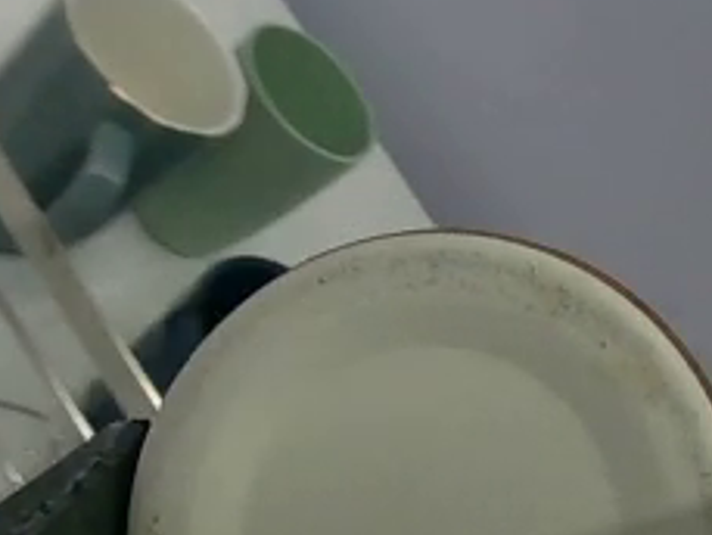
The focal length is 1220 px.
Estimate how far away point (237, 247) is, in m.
0.618
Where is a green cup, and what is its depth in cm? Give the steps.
Pixel: (262, 160)
Edges: (159, 243), (337, 65)
Size in the image = √((337 - 159)² + (243 - 65)²) = 252 px
Physical size ≈ 12.1 cm
Distance from the camera = focal length · physical size / size in the image = 1220 · 12.1 / 252 = 58.6 cm
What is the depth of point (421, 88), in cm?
83.8
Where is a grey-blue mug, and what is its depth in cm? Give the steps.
Pixel: (119, 82)
Edges: (48, 14), (162, 169)
Size in the image = √((162 - 48)² + (169 - 14)²) = 192 px
Physical size ≈ 6.9 cm
Distance from the camera = focal length · physical size / size in the image = 1220 · 6.9 / 192 = 43.8 cm
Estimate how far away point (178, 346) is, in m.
0.450
